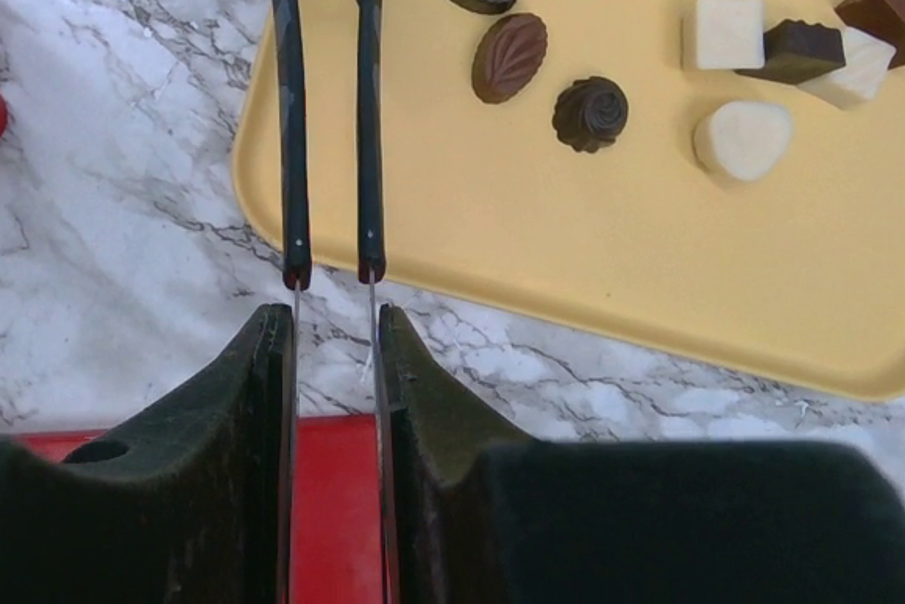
**Would the fingertips stop short of being level with the yellow tray at x=787, y=277 if the gripper moved 5 in the way it points? Answer in JSON.**
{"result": false}

**Assuming the camera doesn't move, which way should the yellow tray at x=787, y=277 be pushed sideways so it sits in the horizontal centre of the image? Answer in JSON.**
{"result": "left"}

